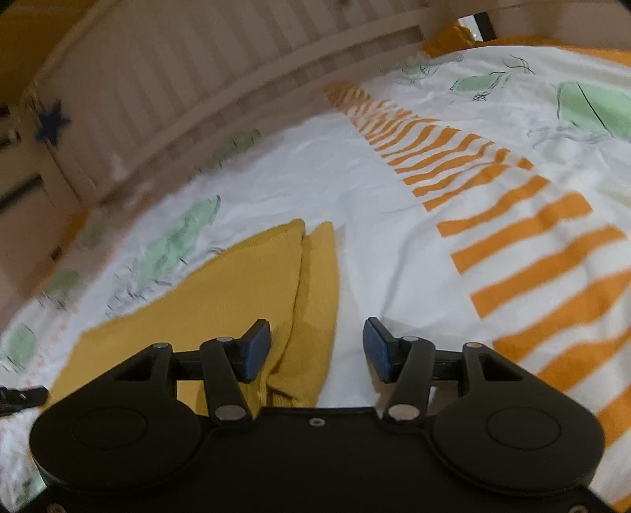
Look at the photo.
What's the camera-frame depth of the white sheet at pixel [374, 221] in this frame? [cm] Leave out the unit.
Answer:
22.5
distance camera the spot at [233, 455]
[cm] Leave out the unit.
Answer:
4.4
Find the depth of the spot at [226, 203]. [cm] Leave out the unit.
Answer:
48.0
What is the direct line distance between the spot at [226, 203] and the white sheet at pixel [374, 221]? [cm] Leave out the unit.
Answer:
33.2
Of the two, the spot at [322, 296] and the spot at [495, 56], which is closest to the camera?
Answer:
spot at [322, 296]
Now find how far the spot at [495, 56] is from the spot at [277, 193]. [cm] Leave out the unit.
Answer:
53.1
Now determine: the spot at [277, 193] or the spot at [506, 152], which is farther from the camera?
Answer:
spot at [277, 193]
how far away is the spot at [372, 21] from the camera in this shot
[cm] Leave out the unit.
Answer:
86.1
